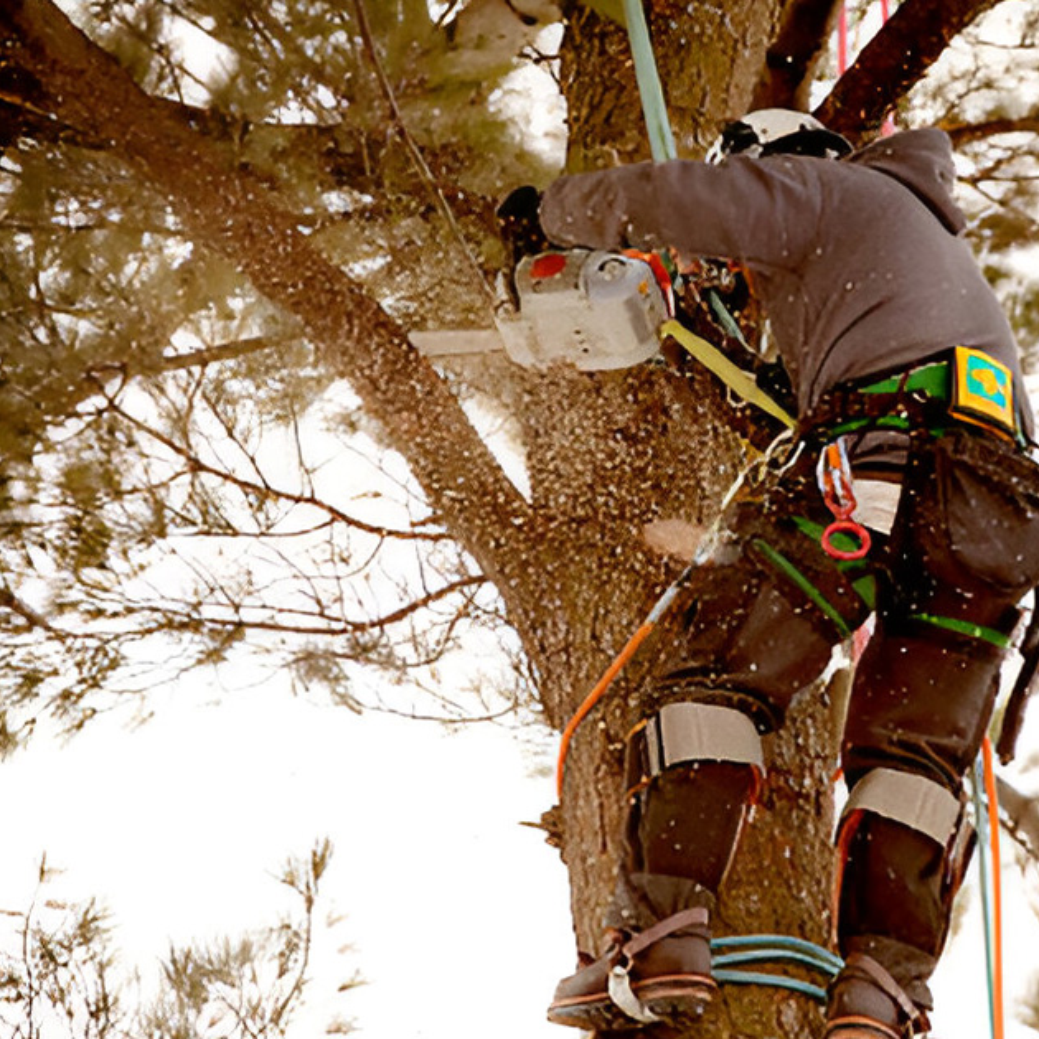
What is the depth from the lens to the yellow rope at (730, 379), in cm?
862.8
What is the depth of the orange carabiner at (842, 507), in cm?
804.5
